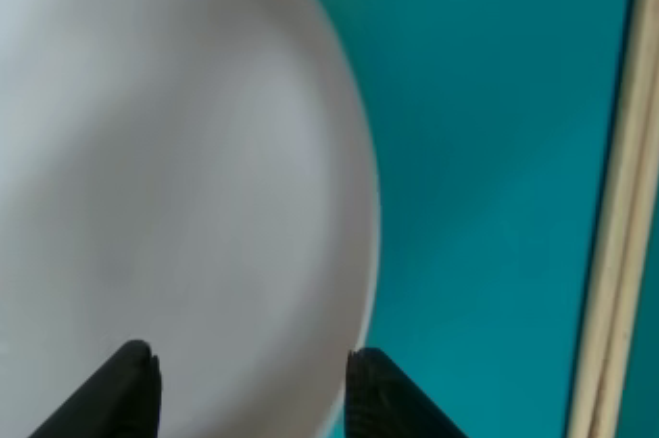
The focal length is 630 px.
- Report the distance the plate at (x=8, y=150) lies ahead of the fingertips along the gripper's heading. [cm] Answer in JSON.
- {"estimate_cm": 7.9}
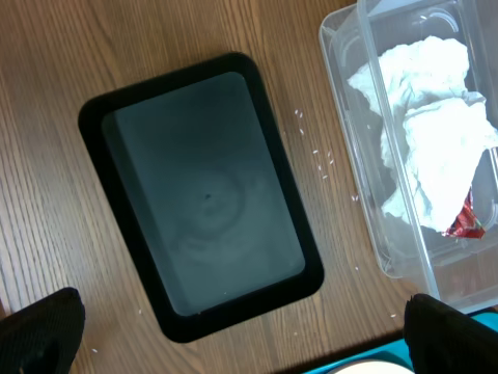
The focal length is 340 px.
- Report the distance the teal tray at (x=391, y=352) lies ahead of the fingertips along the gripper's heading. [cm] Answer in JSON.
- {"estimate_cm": 22.2}
